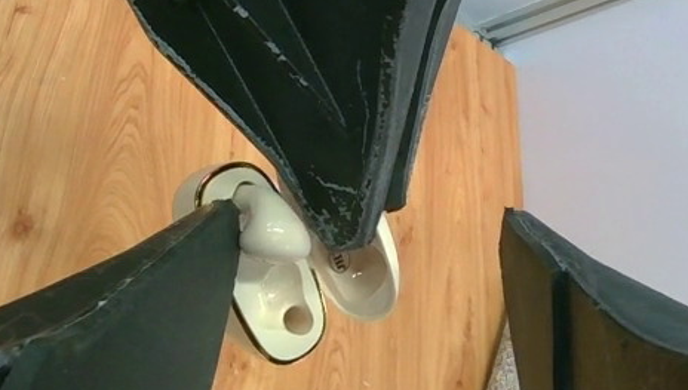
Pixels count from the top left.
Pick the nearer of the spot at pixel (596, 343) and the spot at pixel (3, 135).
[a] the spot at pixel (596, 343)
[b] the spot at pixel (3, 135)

[a]

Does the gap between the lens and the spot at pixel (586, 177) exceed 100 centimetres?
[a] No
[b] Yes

[a]

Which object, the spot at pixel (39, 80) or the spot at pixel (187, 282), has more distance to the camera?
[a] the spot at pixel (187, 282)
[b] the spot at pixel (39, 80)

[b]

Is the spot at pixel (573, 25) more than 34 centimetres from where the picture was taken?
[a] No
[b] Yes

[b]

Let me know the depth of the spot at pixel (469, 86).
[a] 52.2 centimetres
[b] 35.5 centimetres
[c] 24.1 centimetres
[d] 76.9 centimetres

[d]

